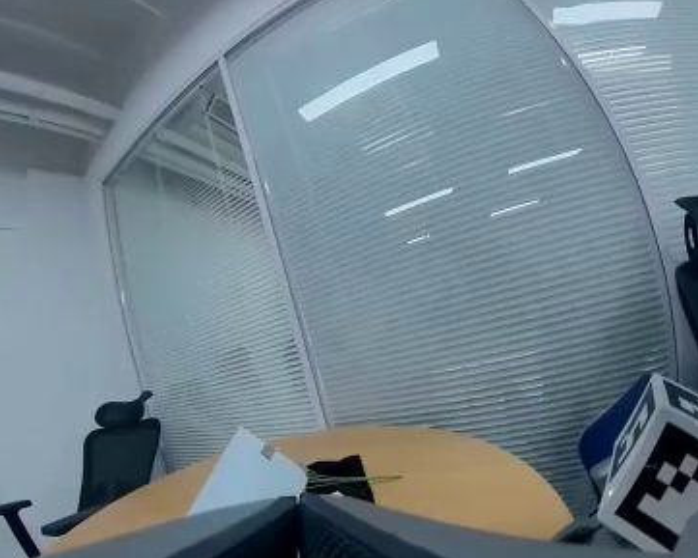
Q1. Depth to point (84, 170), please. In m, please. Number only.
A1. 1.61

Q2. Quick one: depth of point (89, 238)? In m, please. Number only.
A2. 1.46

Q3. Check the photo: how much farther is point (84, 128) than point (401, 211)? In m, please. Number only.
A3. 0.50

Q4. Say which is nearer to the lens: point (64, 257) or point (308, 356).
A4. point (308, 356)

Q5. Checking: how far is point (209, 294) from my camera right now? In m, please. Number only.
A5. 1.14

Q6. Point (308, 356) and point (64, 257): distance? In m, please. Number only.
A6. 1.61

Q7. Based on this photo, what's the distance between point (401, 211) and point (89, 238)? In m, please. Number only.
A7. 1.85

